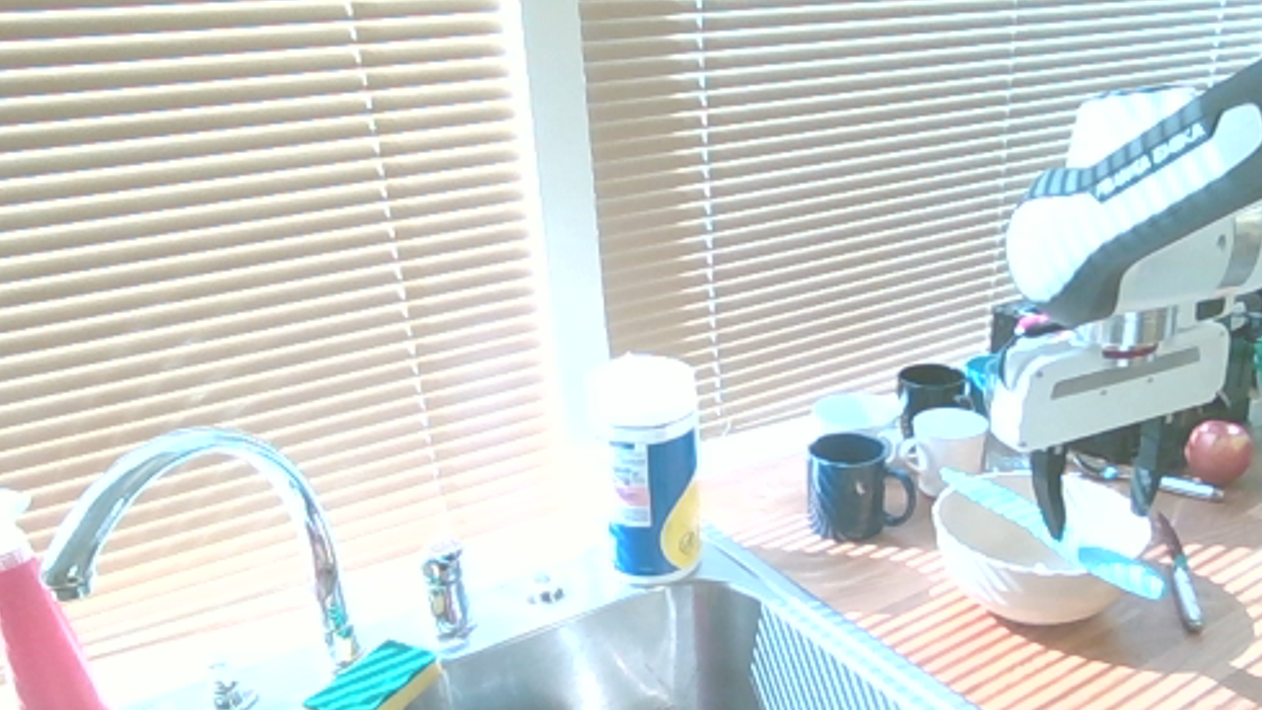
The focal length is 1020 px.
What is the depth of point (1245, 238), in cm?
61.6
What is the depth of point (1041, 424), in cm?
77.0
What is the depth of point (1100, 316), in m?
0.631
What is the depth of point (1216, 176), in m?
0.501
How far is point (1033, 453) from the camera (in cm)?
81.0
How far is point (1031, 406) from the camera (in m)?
0.761
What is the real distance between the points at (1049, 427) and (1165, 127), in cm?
29.1
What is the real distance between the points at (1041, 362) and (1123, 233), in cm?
19.7
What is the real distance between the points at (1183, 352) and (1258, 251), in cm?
18.2
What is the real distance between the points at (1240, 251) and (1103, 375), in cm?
17.1
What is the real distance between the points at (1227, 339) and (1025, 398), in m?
0.178
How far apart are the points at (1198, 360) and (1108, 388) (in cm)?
8.4
